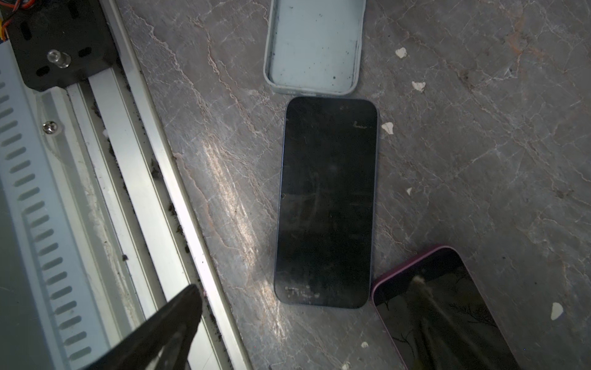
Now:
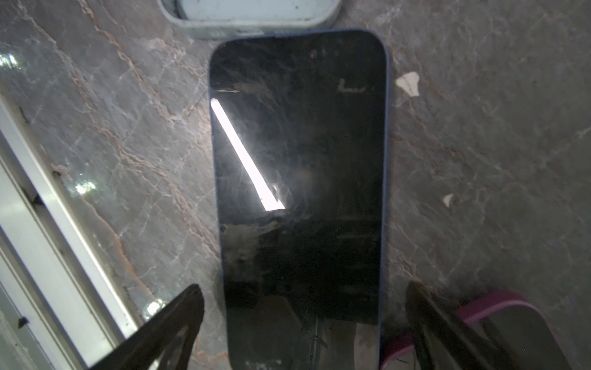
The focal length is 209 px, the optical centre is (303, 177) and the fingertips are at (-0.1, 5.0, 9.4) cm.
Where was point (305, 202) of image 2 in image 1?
[332, 183]
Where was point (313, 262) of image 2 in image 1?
[335, 219]
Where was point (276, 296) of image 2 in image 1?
[310, 240]
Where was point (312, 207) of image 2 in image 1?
[336, 186]
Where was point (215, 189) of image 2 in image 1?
[280, 172]
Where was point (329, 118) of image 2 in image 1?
[348, 140]
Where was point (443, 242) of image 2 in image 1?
[407, 215]
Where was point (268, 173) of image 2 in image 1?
[313, 165]
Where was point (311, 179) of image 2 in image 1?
[337, 170]
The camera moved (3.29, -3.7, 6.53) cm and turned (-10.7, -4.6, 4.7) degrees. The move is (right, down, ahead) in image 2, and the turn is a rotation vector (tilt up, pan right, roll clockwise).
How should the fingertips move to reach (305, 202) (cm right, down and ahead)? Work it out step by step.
Match in image 1: (332, 183)
Lens distortion: small
With the camera's turn undone = (332, 183) rotated by (10.7, 4.6, -4.7) degrees = (349, 140)
Shift in y = 140 - 202 = -62 px
Pixels from centre = 140 - 177 = -37 px
Depth = (focal length × move down - pixels from centre × move ahead) / shift = (209 × (-3.7) - (-37) × 6.53) / (-62) = (-773.3 - (-241.61)) / (-62) = -531.69 / (-62) = 8.6 cm
Right of the camera = (x - centre x) × depth / focal length = (305 - 303) × 8.6 / 209 = 0.1 cm
Down from the camera = (y - centre y) × depth / focal length = (202 - 177) × 8.6 / 209 = 1.0 cm
From the fingertips = (right, down, depth) - fingertips = (0.1, 1.0, 8.6) - (-0.1, 5.0, 9.4) = (0.2, -4.0, -0.8) cm
If I closed now, would that point be between the fingertips? no
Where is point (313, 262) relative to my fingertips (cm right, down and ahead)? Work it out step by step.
Match in image 1: (335, 219)
Lens distortion: small
With the camera's turn undone = (335, 219) rotated by (10.7, 4.6, -4.7) degrees = (353, 176)
Shift in y = 176 - 262 = -86 px
Pixels from centre = 176 - 177 = -1 px
Depth = (focal length × move down - pixels from centre × move ahead) / shift = (209 × (-3.7) - (-1) × 6.53) / (-86) = (-773.3 - (-6.53)) / (-86) = -766.77 / (-86) = 8.9 cm
Right of the camera ≈ 0.5 cm
Down from the camera ≈ 3.4 cm
From the fingertips = (right, down, depth) - fingertips = (0.5, 3.4, 8.9) - (-0.1, 5.0, 9.4) = (0.6, -1.6, -0.5) cm
If I closed now, would that point be between the fingertips? maybe
